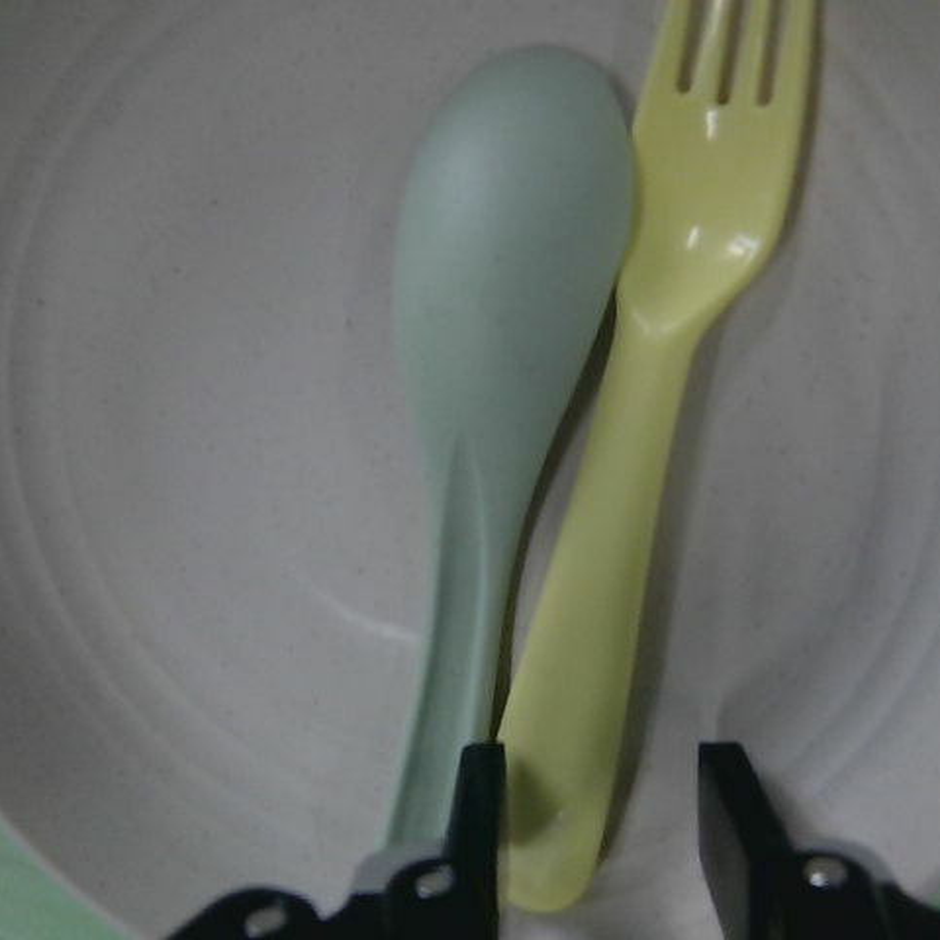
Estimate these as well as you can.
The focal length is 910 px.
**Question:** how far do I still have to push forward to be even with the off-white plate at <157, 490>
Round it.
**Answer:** about 1 cm

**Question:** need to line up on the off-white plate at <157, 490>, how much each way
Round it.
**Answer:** left: 8 cm, up: 5 cm

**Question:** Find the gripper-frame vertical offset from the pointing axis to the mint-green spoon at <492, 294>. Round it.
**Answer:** up: 9 cm

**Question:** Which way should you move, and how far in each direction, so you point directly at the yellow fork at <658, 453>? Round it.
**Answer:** right: 1 cm, up: 6 cm

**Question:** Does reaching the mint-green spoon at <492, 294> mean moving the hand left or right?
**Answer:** left

